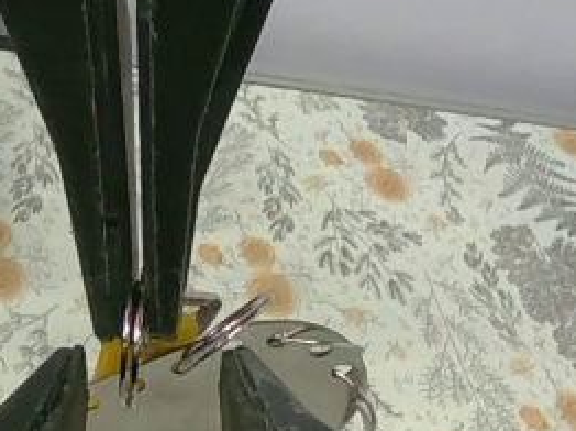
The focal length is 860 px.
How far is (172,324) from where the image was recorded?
0.15 metres

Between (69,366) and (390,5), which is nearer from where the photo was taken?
(69,366)

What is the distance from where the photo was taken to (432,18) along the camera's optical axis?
883 millimetres

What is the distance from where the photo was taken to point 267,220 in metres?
0.70

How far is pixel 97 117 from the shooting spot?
0.437 feet

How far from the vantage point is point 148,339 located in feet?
0.51

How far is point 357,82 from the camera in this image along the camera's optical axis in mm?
931

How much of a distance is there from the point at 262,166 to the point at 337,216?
7.6cm

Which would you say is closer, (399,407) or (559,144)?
(399,407)

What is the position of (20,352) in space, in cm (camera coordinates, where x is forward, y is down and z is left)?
(54.6, 9.0, 17.6)

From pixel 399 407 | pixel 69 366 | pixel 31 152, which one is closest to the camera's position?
pixel 69 366

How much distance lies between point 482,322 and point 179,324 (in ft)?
1.89

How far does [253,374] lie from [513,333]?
1.988ft

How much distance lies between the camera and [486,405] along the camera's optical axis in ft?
2.12

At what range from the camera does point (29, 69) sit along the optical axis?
0.13 m

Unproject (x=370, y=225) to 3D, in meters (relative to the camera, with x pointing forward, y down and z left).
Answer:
(0.735, 0.009, -0.066)

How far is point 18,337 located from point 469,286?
366mm

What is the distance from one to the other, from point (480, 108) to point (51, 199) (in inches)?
19.67

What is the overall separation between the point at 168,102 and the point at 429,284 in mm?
598

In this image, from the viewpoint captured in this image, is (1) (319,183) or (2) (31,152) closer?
(2) (31,152)

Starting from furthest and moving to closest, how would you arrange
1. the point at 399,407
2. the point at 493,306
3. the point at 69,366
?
1. the point at 493,306
2. the point at 399,407
3. the point at 69,366

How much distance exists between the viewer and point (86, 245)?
0.14 m

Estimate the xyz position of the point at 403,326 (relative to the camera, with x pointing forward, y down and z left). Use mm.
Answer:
(671, 85, -86)
